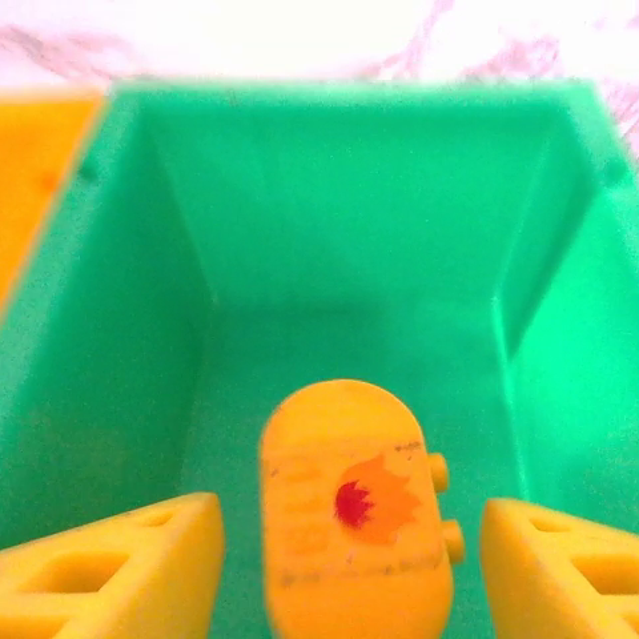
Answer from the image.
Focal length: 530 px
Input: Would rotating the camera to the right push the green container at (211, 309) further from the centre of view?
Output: yes
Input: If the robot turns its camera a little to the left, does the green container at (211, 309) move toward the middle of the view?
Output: yes
